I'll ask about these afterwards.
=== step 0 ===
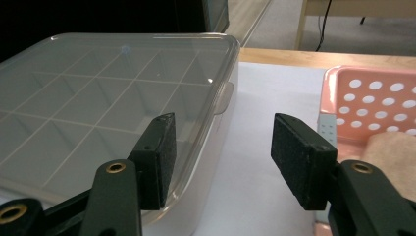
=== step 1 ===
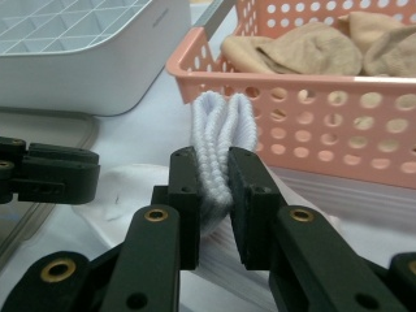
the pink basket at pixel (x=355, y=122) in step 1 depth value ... 0.160 m
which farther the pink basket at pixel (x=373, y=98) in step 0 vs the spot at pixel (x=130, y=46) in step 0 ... the spot at pixel (x=130, y=46) in step 0
